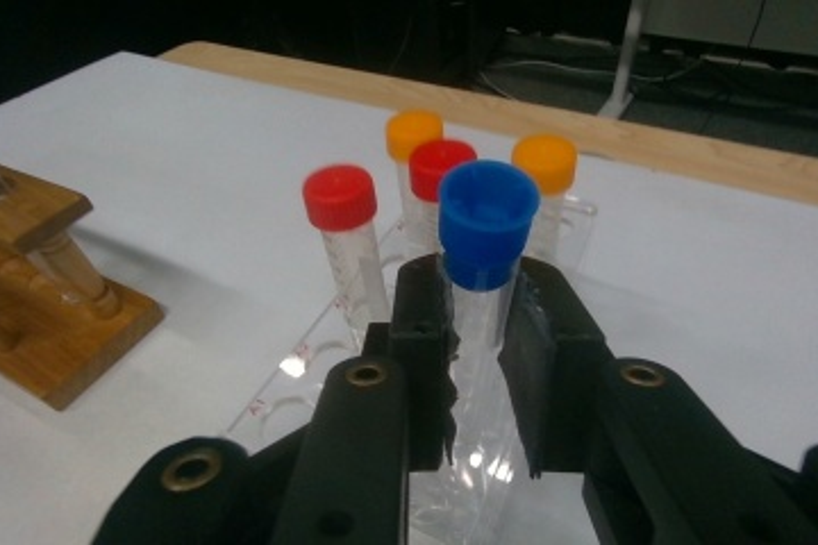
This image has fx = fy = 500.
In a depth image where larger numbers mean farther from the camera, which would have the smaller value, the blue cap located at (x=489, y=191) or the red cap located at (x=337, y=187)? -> the blue cap
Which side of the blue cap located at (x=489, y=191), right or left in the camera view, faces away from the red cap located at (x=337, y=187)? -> right
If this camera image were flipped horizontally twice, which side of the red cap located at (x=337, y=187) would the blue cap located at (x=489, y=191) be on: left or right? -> right
